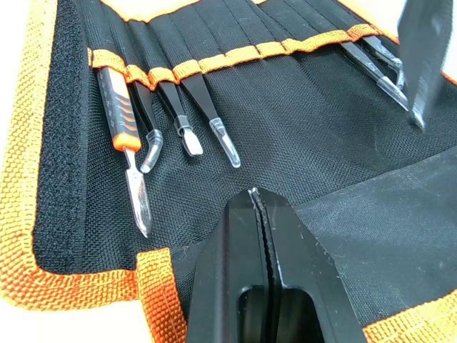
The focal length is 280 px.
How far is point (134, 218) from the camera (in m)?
0.095
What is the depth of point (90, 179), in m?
0.094
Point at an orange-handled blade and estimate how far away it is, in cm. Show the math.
Position in the image: (119, 113)
Edge pixels: (106, 112), (131, 106)
Size in the image = sqrt((131 - 106)^2 + (112 - 106)^2) = 26 px
Real size ≈ 1.0 cm
Distance from the camera = focal length * real size / size in the image = 280 * 1.0 / 26 = 10.8 cm
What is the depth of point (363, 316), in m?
0.075
